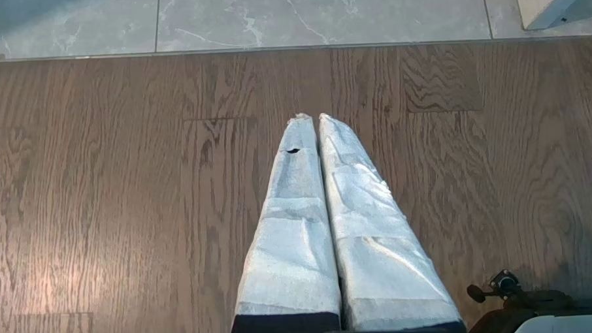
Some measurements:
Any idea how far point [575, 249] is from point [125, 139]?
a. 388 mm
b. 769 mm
b.
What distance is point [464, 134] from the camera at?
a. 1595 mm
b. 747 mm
b.
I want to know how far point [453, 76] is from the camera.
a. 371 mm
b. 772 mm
b.
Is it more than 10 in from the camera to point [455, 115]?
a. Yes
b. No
a.
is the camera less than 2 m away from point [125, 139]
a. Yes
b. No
a.
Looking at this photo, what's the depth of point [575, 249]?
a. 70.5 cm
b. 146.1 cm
a.
